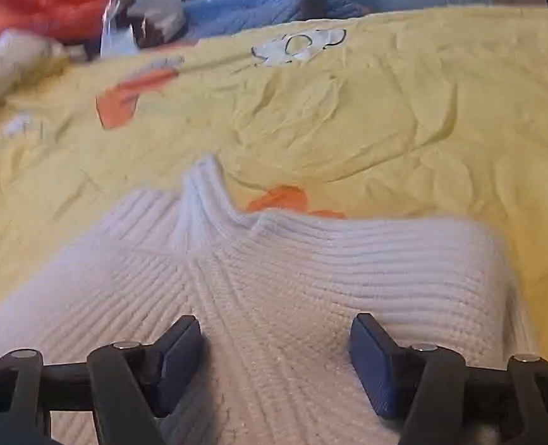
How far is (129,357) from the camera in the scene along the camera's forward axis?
96mm

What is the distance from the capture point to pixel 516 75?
0.308 meters

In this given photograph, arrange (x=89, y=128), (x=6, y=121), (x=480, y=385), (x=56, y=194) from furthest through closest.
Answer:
(x=6, y=121) > (x=89, y=128) > (x=56, y=194) > (x=480, y=385)

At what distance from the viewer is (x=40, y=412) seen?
2.74 inches

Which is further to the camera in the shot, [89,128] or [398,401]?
[89,128]

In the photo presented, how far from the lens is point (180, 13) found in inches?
29.72

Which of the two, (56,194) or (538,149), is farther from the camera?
(56,194)

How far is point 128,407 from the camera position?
7.0 cm

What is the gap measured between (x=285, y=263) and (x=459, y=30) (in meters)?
0.351

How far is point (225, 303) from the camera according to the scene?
0.151 meters

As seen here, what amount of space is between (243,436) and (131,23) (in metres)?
0.723

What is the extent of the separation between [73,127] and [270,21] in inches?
12.52

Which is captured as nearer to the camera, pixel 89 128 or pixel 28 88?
pixel 89 128

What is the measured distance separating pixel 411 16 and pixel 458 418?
1.548ft

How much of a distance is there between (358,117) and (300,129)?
4.2 cm

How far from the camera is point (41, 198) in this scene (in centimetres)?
37.0

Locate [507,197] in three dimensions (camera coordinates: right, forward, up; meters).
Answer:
(0.122, 0.224, 0.013)

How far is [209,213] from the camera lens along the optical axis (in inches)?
7.58

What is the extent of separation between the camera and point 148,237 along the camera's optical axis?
19.0 cm

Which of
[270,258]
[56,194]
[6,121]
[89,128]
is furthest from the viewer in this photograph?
[6,121]

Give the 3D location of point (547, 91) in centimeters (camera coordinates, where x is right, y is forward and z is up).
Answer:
(19.2, 28.2, 9.2)

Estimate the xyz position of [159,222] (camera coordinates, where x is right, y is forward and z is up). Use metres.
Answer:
(-0.049, 0.198, 0.000)

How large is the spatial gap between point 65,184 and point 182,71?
0.199 metres
